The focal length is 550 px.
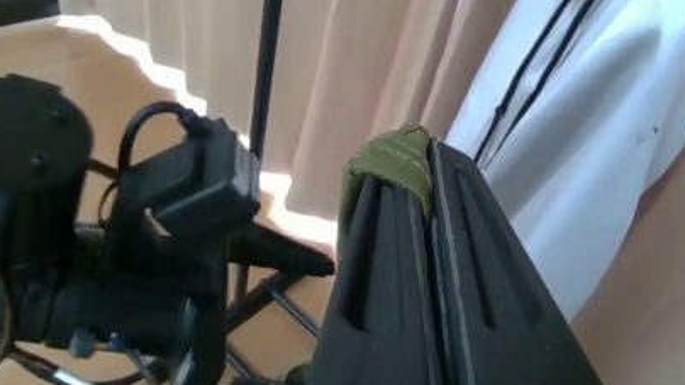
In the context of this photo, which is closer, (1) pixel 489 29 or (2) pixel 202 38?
(1) pixel 489 29

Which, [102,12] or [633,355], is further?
[102,12]

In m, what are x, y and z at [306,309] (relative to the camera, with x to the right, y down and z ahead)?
(-0.066, 0.219, 1.043)

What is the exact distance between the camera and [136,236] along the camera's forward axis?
29.0 cm

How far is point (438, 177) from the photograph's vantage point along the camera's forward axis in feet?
0.36

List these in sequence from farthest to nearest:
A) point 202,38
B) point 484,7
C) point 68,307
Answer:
point 202,38
point 484,7
point 68,307

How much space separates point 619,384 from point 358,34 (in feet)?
2.37

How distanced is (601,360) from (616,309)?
0.407 ft

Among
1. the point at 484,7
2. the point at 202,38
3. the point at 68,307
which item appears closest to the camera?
the point at 68,307

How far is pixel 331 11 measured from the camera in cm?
81.2

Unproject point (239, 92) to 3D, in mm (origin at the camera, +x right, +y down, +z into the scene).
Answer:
(-199, -197, 1089)

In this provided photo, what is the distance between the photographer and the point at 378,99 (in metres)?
0.89

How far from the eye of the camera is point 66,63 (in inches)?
56.11

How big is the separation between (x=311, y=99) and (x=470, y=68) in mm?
301

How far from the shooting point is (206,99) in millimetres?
1184

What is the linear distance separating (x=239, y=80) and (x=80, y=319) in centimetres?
82.7

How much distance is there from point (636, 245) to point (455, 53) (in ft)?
1.23

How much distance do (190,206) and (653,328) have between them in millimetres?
797

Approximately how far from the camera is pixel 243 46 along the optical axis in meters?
1.01

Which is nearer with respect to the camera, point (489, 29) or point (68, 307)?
point (68, 307)

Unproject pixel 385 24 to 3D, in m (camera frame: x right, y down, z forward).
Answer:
(0.064, -0.246, 0.795)

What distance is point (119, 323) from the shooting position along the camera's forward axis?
29.7cm

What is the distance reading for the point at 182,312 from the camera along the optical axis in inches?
12.06
